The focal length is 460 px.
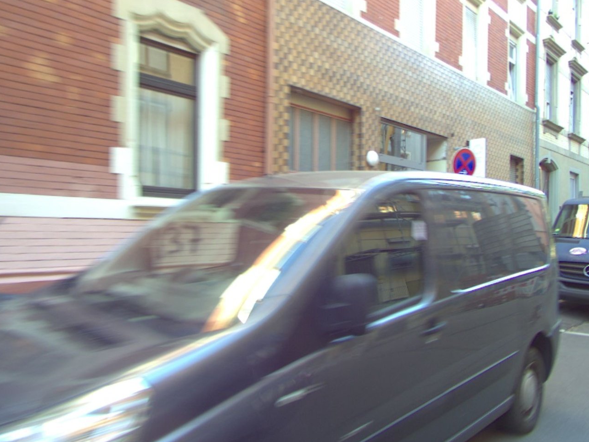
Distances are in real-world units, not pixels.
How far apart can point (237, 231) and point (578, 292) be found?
866 centimetres

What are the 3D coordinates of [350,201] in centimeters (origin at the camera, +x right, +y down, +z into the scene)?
(25, -9, 218)

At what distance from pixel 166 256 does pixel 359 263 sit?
47.8 inches

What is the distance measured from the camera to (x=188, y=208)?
9.20 feet

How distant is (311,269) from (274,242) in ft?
4.13

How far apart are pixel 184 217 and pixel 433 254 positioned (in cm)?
147

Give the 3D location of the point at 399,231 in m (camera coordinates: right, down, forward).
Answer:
(0.64, 0.07, 2.91)

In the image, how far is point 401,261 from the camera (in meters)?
2.78

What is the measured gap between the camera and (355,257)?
2.90 m

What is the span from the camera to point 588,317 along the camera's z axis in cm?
886

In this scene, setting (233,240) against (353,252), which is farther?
(353,252)

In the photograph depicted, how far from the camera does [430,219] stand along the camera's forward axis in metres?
2.75

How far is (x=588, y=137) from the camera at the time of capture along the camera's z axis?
19.9m

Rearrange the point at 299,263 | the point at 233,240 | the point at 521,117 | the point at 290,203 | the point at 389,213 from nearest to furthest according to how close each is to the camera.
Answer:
the point at 233,240 → the point at 290,203 → the point at 389,213 → the point at 299,263 → the point at 521,117

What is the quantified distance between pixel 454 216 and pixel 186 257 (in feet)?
5.34

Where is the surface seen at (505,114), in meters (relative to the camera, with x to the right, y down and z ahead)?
(6.03, -2.94, 13.88)

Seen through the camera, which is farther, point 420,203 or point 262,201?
point 420,203

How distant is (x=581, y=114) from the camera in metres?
19.6

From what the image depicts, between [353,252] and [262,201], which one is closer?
[262,201]

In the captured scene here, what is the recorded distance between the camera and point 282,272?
136 inches

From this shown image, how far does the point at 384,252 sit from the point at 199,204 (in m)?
1.17

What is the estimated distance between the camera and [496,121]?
1347 cm

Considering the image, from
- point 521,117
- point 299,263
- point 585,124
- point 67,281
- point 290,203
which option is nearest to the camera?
point 290,203
